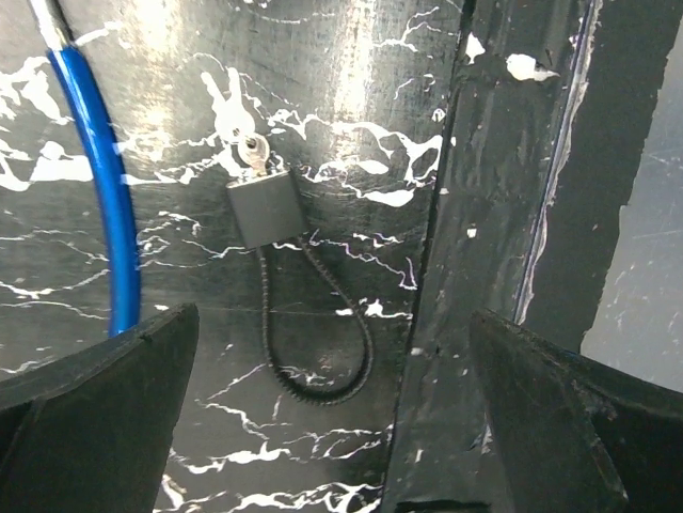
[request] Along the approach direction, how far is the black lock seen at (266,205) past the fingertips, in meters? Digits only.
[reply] 0.085
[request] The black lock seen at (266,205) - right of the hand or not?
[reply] nope
